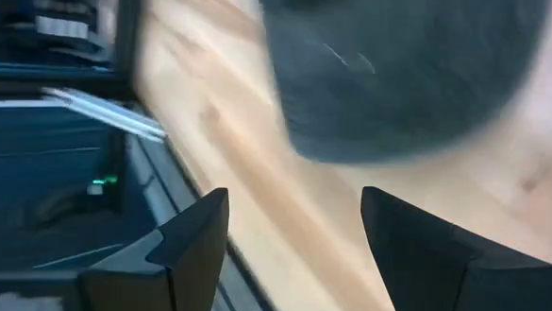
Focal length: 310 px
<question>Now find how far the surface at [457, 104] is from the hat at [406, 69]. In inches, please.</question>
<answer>1.1</answer>
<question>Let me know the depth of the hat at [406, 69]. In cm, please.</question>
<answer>15.0</answer>
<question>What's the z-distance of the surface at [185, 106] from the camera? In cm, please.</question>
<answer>33.1</answer>
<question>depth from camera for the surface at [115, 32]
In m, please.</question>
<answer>0.397</answer>
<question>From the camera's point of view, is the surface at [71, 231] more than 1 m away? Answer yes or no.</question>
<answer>No.</answer>
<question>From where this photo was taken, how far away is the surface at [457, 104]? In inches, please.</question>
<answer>5.3</answer>
